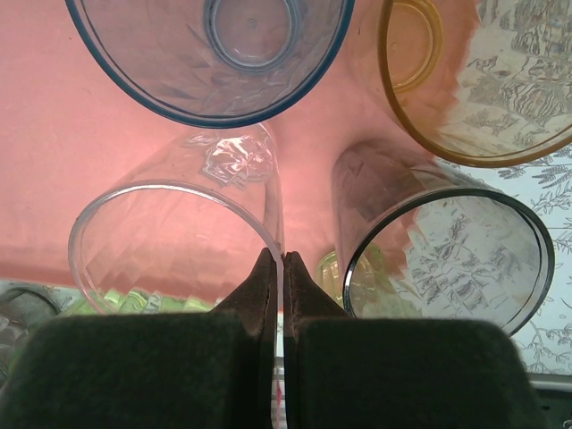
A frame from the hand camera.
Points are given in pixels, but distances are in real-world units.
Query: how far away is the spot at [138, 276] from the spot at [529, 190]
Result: The real-world distance between the spot at [529, 190] and the spot at [138, 276] is approximately 28.6 cm.
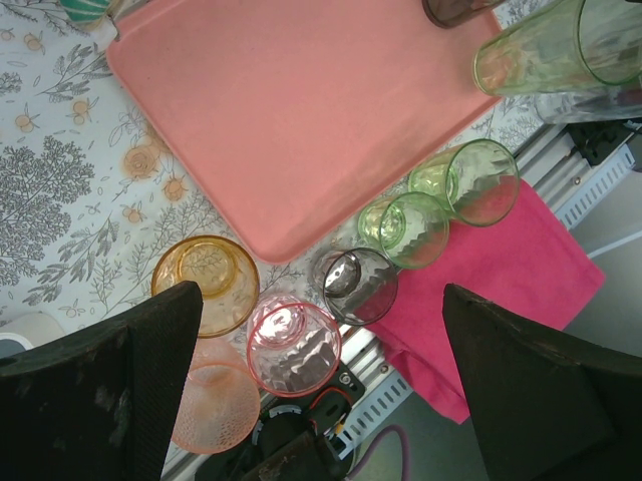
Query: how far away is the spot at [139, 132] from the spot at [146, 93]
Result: The real-world distance between the spot at [146, 93] and the spot at [139, 132] is approximately 3.6 cm.
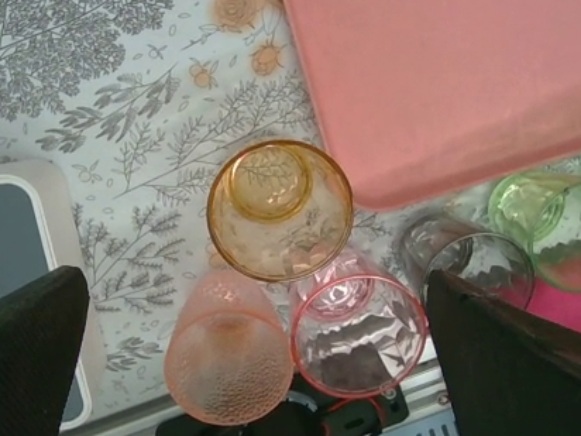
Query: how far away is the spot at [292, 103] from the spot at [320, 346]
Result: The real-world distance between the spot at [320, 346] and the spot at [292, 103] is approximately 17.7 cm.
